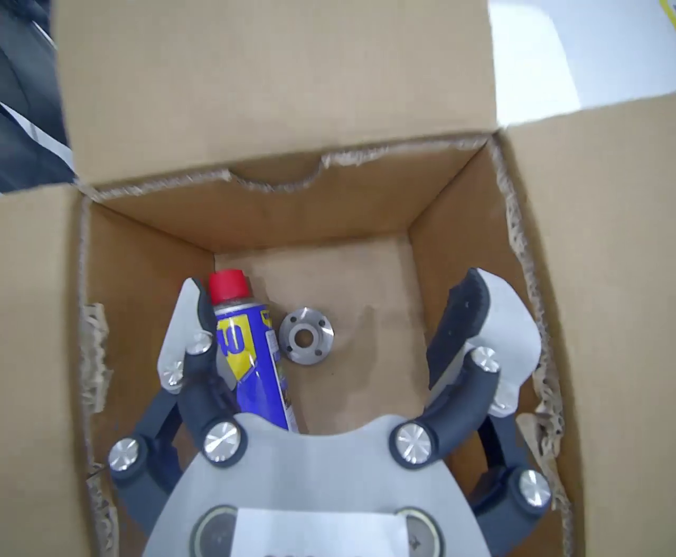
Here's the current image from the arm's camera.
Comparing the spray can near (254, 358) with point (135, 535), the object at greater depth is the spray can near (254, 358).
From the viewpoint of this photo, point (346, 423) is 24 centimetres away.
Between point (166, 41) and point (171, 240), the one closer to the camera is point (166, 41).
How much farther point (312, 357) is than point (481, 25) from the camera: 14 centimetres.
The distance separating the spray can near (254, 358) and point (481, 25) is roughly 25 centimetres.
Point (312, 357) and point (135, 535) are 17 centimetres apart.
